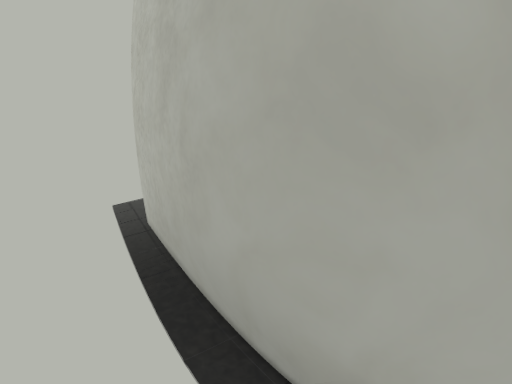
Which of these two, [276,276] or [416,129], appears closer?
[416,129]

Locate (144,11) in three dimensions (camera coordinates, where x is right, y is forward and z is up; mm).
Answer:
(-667, 1104, 1080)

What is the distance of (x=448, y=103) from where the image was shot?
0.699ft

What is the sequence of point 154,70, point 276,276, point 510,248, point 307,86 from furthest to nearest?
point 154,70 → point 276,276 → point 307,86 → point 510,248

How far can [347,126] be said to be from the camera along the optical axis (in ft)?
1.111

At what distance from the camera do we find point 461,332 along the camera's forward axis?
22.5 cm

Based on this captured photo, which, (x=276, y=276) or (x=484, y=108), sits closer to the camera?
(x=484, y=108)

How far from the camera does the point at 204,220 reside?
848mm

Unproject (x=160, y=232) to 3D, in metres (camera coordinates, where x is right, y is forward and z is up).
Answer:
(-0.629, 1.538, -0.267)

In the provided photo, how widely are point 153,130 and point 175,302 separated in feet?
2.829

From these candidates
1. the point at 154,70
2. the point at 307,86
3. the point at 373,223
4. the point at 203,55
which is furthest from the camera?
the point at 154,70

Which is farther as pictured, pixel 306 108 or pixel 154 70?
pixel 154 70

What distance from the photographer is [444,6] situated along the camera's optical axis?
172 millimetres

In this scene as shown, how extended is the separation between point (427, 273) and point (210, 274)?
0.806 meters

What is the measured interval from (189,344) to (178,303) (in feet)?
0.840

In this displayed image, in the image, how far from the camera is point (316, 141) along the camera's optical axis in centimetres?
39.3

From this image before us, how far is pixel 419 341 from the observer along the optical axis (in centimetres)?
28.4

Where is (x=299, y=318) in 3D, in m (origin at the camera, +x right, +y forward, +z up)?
(0.102, 0.526, -0.298)

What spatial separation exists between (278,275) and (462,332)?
41.2 centimetres

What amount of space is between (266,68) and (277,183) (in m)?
0.232

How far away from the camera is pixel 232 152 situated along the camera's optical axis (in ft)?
1.992

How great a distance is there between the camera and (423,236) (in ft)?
0.895

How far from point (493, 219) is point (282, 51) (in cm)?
42.1
